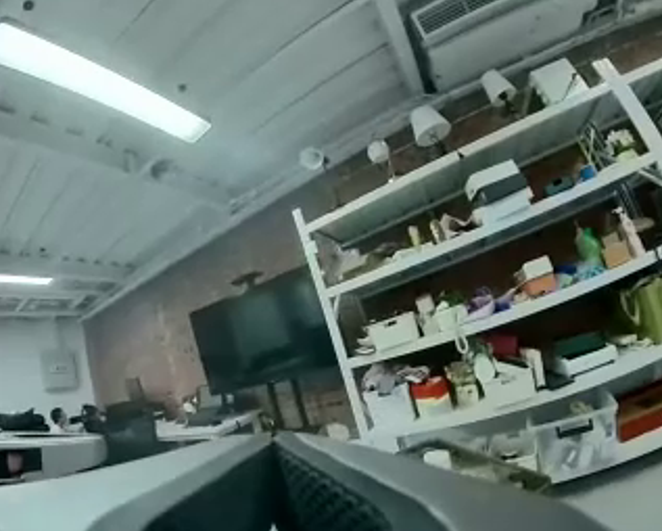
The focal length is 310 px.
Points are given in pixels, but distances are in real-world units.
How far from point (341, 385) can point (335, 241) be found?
1.129m

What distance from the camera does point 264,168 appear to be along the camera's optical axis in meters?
2.920

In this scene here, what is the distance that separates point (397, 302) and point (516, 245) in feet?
2.943

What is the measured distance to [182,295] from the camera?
10.552ft

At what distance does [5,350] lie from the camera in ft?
9.284

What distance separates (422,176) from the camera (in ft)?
5.552

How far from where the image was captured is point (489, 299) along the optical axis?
63.34 inches

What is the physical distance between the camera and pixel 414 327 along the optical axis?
1.618 m

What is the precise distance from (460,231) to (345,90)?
141.9cm

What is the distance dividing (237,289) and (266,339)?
912 millimetres

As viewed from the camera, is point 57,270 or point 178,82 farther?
point 57,270

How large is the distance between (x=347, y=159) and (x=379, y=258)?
1.057 metres

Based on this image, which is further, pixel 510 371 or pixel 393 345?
pixel 393 345

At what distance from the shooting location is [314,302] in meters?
2.046

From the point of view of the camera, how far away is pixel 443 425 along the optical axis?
1.494m

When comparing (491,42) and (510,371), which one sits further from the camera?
(491,42)

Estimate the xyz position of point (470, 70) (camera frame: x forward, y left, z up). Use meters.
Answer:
(2.010, -1.026, 1.368)

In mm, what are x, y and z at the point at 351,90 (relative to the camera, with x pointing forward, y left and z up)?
(2342, -197, 1372)

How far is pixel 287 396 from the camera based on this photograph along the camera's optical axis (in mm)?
2593

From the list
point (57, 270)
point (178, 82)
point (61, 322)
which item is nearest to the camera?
point (178, 82)

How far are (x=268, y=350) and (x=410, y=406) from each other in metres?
1.034

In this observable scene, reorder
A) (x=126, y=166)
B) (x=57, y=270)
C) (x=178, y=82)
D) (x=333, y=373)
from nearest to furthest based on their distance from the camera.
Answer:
(x=178, y=82) < (x=126, y=166) < (x=333, y=373) < (x=57, y=270)

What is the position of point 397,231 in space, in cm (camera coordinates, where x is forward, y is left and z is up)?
(233.5, -49.4, 25.3)
